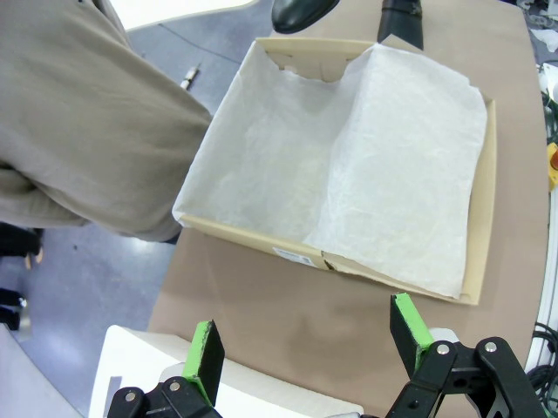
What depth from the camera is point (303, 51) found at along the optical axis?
1.599 ft

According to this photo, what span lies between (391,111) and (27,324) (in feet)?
9.655

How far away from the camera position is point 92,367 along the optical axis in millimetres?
1665

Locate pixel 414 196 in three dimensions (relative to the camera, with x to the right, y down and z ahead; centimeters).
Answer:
(17.4, -2.3, 38.3)

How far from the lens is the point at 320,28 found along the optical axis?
2.030ft

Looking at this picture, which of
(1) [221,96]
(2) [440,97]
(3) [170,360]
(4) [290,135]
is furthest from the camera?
(1) [221,96]

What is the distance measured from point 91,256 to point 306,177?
1.955m

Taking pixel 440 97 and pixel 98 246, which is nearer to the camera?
pixel 440 97

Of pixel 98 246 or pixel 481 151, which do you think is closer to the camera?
pixel 481 151

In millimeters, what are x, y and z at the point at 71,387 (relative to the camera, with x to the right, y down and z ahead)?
(-1486, 1248, 1681)

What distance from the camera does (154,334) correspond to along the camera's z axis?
41.9 centimetres

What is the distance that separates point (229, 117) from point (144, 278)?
1523 mm

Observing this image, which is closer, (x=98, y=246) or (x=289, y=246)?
(x=289, y=246)

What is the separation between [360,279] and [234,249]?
0.206m

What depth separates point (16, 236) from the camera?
72.63 inches

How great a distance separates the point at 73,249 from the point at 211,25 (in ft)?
6.523

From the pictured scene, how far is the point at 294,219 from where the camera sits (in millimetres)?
495

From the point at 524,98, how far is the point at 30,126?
832mm

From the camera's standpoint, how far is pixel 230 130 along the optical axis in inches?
19.07

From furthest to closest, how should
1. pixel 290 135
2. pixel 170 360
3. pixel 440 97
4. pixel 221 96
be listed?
pixel 221 96
pixel 290 135
pixel 440 97
pixel 170 360

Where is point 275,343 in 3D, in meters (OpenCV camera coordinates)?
(-0.005, 0.192, 0.444)

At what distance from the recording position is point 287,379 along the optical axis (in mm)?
423

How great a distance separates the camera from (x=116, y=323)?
5.550 ft
